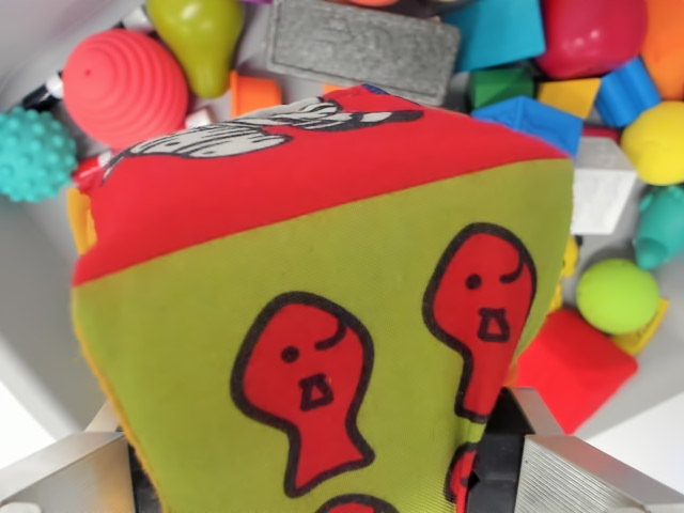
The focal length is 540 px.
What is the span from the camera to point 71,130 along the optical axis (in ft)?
1.435

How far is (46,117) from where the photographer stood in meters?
0.409

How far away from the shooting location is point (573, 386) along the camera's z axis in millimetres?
416

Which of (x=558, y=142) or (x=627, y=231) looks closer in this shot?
(x=558, y=142)

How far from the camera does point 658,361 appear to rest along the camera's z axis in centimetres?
45.2

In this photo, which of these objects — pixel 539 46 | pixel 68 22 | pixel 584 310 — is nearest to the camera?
pixel 539 46

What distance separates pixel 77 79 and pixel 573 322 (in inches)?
16.22

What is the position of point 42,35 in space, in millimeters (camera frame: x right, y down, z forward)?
(-227, -164, 402)

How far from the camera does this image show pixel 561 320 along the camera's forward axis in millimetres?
453

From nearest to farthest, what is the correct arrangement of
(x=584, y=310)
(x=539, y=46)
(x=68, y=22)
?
(x=539, y=46) → (x=68, y=22) → (x=584, y=310)

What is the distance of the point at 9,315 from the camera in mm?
389

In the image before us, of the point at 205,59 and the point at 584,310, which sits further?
the point at 584,310

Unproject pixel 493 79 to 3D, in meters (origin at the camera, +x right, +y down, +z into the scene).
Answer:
(0.103, -0.129, 0.393)

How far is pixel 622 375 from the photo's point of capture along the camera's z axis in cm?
42.6

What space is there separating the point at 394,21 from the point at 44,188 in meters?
0.281

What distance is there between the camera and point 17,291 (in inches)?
15.91

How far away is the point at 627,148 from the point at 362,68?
0.684ft

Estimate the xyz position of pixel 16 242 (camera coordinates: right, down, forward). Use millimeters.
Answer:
(-258, -13, 422)

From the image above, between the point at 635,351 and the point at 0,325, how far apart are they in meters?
0.485

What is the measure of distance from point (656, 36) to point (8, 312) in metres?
0.498

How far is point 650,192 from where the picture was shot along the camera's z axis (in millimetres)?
438

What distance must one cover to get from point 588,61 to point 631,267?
16.8cm

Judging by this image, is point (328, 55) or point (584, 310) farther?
point (584, 310)
